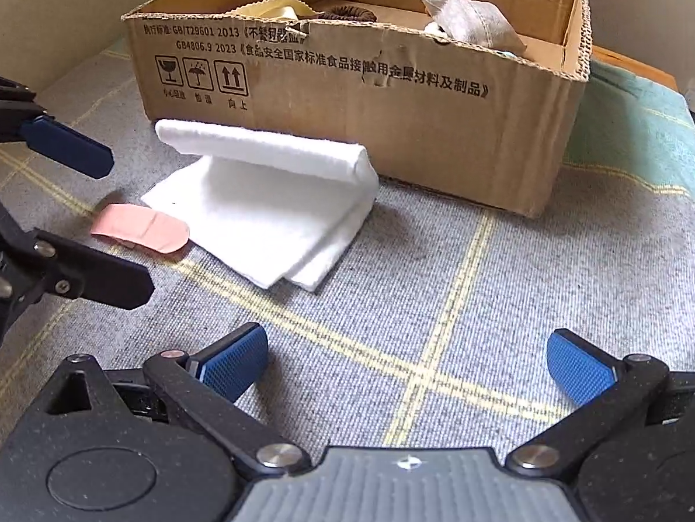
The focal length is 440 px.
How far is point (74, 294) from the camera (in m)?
0.104
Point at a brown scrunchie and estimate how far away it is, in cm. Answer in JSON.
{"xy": [347, 10], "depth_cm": 32.6}
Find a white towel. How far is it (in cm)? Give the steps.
Pixel: (275, 206)
Edges: (247, 278), (268, 132)
Apparent size = √((268 - 247)² + (278 - 132)²) = 148 px
Actual size ≈ 5.9 cm
Depth = focal length · actual size / apparent size = 440 · 5.9 / 148 = 17.5 cm
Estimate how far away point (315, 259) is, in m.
0.177
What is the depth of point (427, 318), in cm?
16.5
